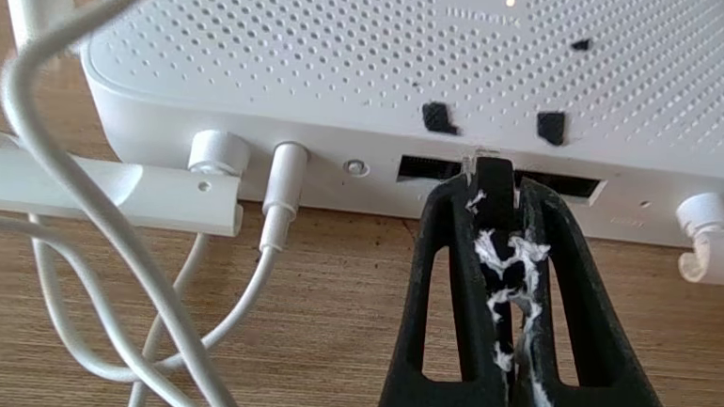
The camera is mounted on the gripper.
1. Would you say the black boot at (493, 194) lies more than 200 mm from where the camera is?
No
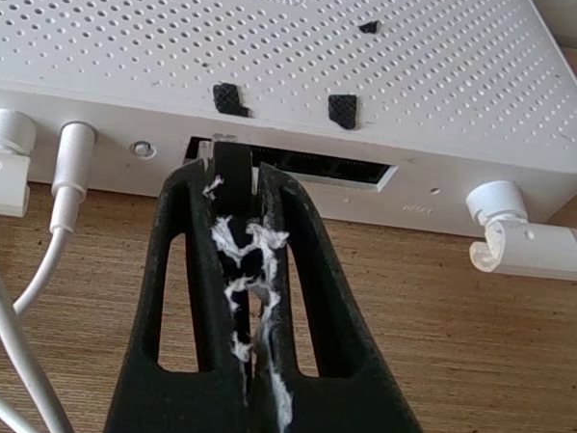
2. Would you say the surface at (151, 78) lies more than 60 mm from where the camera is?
Yes
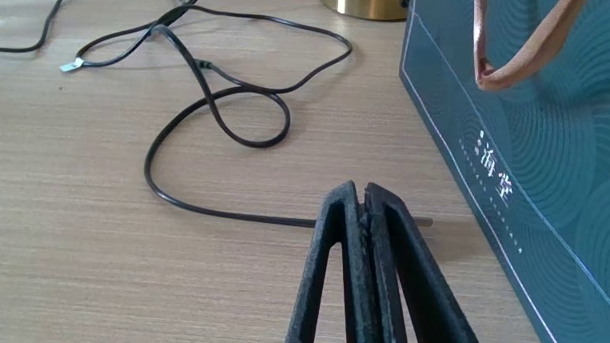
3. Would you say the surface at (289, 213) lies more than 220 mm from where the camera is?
Yes
